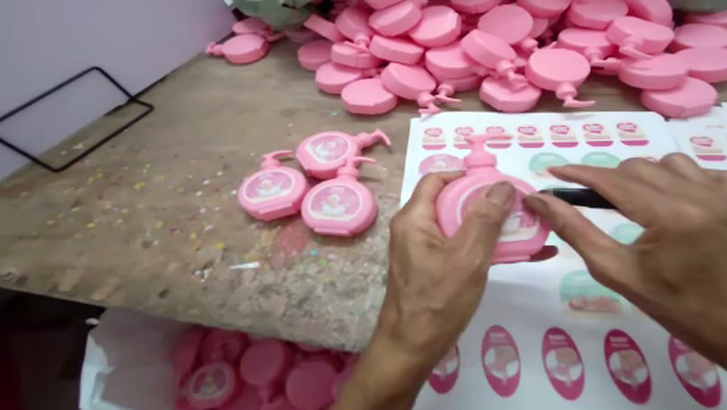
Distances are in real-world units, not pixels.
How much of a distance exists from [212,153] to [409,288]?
1.200 feet

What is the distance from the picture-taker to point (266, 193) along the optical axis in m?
0.437

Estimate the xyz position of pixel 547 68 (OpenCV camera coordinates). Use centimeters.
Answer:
(20.1, -19.1, 43.1)

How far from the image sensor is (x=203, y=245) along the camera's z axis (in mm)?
456

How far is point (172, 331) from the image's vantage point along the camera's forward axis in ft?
2.452

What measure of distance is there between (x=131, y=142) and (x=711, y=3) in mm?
754

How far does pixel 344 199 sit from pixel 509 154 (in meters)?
0.172

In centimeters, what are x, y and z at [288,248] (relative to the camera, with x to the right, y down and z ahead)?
(-6.7, 4.8, 43.6)

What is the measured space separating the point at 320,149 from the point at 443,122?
14.0cm

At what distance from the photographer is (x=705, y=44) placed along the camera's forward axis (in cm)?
43.5

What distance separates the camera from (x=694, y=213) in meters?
0.197

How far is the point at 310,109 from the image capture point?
52.9 centimetres

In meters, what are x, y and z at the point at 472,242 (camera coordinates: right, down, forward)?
(0.056, 0.024, 0.237)

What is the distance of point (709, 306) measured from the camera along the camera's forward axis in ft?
0.661

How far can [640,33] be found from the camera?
1.314 ft

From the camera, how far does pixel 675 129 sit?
415 millimetres

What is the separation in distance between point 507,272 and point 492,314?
0.144 ft
